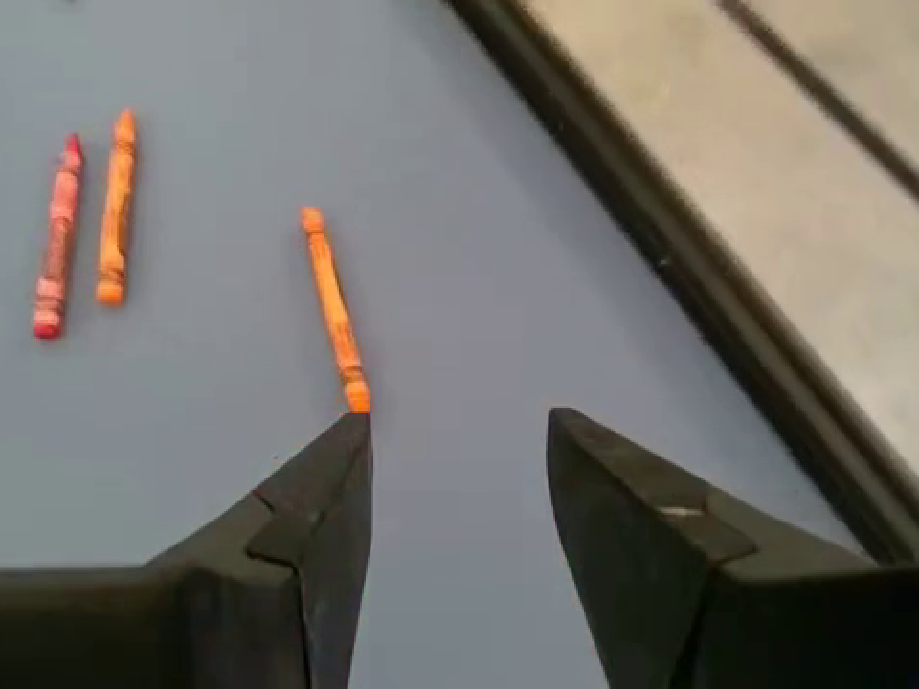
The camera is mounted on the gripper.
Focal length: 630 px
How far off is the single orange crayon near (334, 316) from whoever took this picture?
23.1 centimetres
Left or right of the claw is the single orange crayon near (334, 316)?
left
